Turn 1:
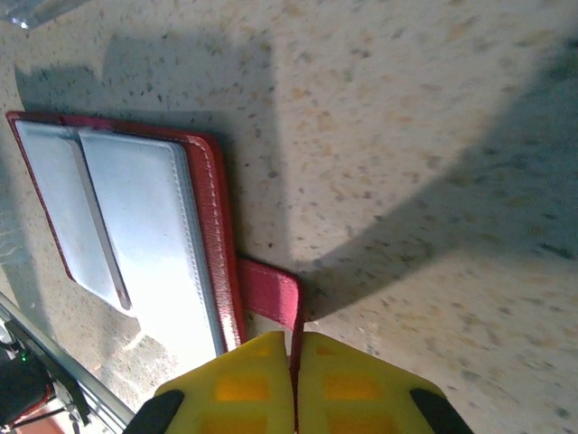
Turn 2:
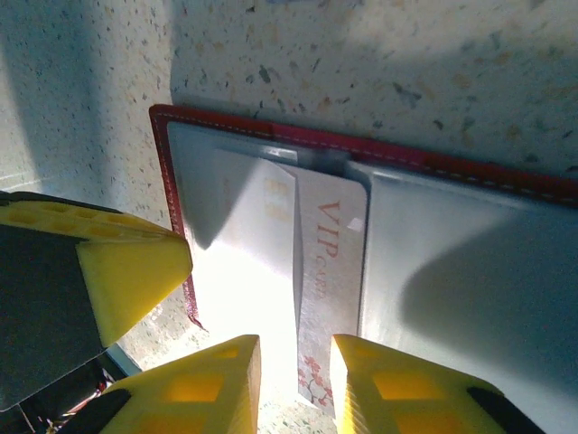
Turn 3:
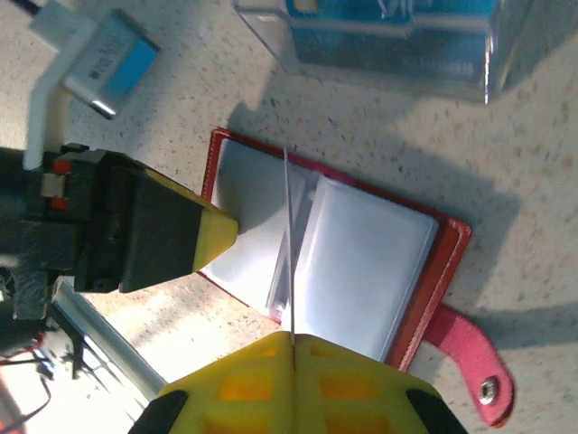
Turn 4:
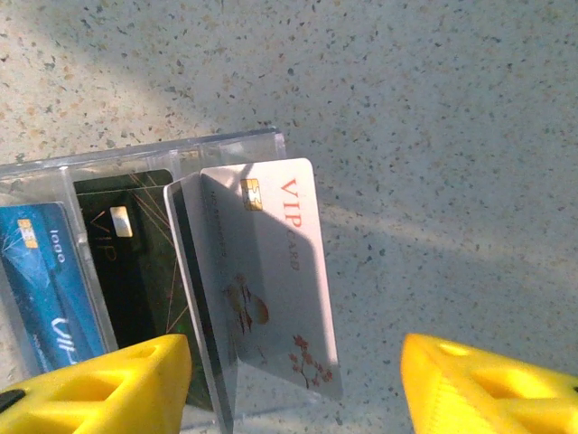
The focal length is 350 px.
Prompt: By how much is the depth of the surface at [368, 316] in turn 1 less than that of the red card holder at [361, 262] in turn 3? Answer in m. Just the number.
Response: 0.080

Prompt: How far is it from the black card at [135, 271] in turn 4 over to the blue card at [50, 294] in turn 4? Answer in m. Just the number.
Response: 0.034

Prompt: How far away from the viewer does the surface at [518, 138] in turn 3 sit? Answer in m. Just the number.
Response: 0.138

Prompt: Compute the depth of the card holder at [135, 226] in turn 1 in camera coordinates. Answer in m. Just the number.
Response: 0.132

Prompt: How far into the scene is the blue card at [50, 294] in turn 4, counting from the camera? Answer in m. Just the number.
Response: 0.126

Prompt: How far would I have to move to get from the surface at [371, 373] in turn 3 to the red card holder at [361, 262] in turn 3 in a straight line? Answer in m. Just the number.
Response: 0.109

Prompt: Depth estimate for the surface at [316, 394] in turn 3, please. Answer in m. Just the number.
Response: 0.062

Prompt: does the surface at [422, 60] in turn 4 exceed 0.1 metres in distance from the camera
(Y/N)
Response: Y

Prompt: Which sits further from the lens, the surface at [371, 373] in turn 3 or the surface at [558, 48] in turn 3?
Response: surface at [558, 48] in turn 3

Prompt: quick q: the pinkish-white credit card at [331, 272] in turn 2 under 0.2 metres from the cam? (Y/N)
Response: Y

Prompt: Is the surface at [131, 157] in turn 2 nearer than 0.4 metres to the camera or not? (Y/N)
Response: Y

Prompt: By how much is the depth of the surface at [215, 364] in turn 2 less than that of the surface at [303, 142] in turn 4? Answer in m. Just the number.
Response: 0.107

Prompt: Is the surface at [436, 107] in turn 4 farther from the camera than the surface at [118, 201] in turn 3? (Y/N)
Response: Y

